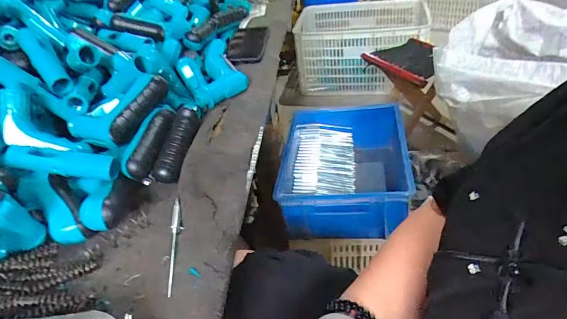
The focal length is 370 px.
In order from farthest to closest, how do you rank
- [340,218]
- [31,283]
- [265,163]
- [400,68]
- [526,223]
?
[400,68], [265,163], [340,218], [31,283], [526,223]

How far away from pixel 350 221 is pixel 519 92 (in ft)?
1.233

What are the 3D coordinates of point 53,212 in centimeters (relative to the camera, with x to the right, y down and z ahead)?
(-25.9, 5.9, 42.2)

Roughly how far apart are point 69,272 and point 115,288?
0.191 feet

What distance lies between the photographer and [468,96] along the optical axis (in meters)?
0.673

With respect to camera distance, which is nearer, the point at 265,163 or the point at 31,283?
the point at 31,283

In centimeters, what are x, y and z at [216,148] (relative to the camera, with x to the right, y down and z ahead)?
(-8.6, -1.5, 47.9)

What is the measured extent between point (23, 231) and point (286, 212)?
44.7cm

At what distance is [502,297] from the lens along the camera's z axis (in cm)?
21.9

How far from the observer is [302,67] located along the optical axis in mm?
1723

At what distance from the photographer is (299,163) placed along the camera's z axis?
2.853 ft

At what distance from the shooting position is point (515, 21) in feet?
2.876

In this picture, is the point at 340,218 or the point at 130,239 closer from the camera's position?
the point at 130,239

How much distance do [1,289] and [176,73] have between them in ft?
1.231

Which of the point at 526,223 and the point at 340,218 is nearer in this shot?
the point at 526,223

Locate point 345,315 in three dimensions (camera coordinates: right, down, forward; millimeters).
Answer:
(50, 127, 304)

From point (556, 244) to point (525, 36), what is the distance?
2.672 feet

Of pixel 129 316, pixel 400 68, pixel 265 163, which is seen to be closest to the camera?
pixel 129 316

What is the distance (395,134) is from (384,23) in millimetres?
1308

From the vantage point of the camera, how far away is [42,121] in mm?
517

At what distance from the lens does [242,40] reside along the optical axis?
2.778 ft

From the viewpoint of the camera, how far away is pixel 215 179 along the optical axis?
0.460 metres

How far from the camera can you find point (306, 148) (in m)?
0.915
